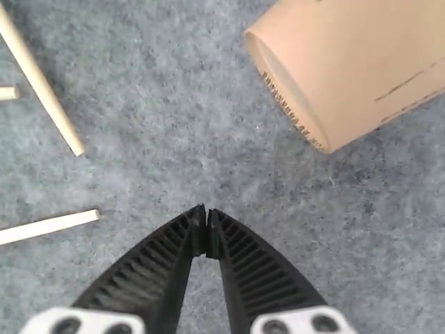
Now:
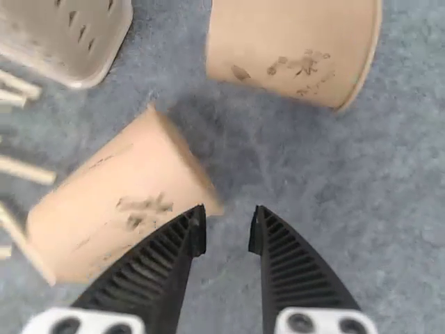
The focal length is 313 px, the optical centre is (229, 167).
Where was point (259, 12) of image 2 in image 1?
out of view
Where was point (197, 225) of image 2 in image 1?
on the gripper
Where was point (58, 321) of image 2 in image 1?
on the gripper
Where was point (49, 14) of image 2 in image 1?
out of view
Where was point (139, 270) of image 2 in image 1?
on the gripper
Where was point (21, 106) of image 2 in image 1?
out of view
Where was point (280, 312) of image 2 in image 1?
on the gripper
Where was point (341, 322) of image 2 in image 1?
on the gripper
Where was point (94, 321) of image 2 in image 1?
on the gripper
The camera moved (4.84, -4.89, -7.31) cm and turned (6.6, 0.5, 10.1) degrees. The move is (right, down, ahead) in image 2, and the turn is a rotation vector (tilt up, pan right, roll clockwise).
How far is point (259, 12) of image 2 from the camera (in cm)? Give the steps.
Same point in image 1: out of view, so can't triangulate
Estimated depth ≈ 17.0 cm
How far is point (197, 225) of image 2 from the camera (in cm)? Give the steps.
Same point in image 1: it moves with the camera, so can't triangulate
Estimated depth ≈ 11.8 cm
